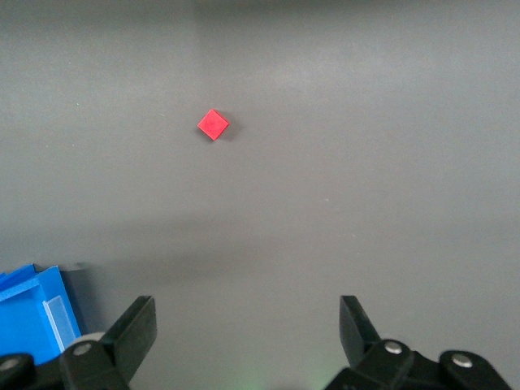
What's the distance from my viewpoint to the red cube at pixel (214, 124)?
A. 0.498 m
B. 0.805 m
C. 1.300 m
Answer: A.
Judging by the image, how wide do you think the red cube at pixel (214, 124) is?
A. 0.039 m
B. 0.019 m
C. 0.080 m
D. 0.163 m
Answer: A.
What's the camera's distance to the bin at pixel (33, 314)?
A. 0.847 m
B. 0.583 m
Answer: B.
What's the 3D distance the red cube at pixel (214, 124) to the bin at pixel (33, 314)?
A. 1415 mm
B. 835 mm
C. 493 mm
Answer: C.
